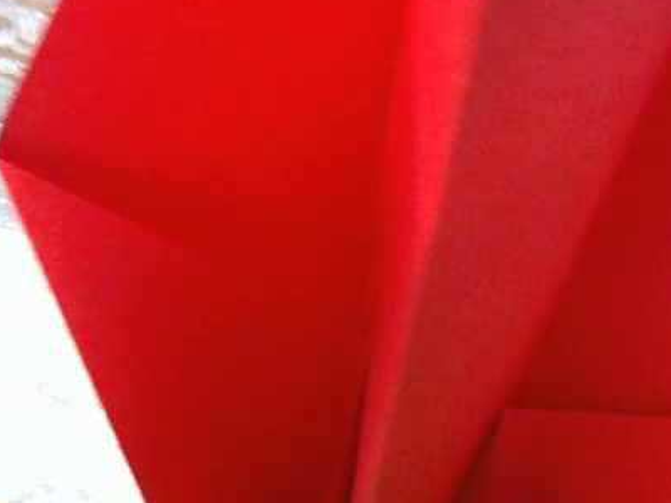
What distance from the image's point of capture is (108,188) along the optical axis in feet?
0.32

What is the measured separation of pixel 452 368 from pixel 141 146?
5.3cm

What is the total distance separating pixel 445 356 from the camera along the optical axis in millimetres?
86

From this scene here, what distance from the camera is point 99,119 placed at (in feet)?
0.31

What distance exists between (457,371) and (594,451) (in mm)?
24

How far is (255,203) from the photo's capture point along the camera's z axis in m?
0.09

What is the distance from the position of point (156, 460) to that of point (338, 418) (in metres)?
0.03

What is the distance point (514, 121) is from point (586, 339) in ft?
0.11

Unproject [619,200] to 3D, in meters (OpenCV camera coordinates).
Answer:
(0.038, -0.007, 0.085)

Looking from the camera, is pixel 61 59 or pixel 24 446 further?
pixel 24 446

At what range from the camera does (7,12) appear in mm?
102

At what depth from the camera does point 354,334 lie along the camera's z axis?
9.6 cm

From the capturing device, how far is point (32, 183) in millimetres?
98

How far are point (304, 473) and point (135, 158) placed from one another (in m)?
0.05

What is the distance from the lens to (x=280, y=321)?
97 mm

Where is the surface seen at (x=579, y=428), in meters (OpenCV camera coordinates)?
(0.035, 0.026, 0.090)

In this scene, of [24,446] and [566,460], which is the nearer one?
[566,460]

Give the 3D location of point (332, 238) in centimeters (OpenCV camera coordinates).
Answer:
(0.0, -0.2, 9.4)

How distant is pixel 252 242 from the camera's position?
95 mm

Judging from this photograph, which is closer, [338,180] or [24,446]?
[338,180]
